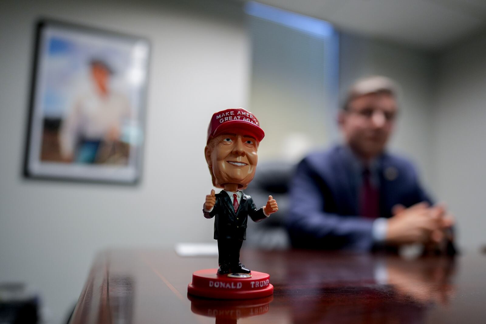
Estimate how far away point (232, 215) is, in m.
0.479
